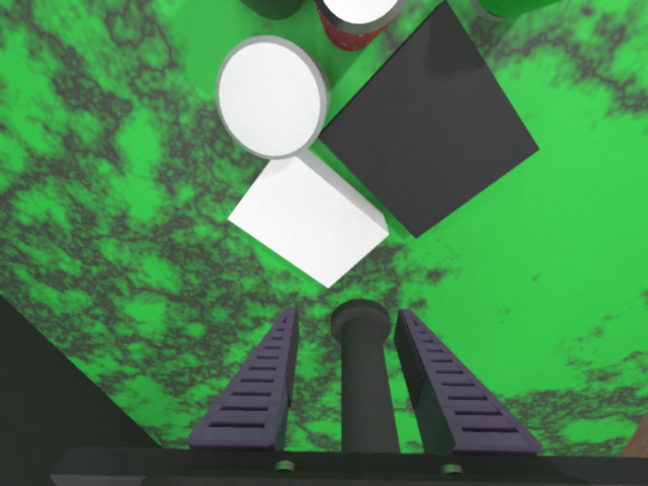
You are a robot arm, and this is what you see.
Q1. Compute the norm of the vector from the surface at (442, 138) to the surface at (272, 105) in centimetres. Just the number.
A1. 17.1

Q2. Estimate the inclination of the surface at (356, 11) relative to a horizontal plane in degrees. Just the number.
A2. 0

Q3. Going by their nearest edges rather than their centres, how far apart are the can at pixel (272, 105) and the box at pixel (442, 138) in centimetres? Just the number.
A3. 0.6

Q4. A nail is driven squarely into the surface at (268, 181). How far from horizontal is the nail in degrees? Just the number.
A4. 90

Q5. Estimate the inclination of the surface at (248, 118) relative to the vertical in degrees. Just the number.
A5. 90

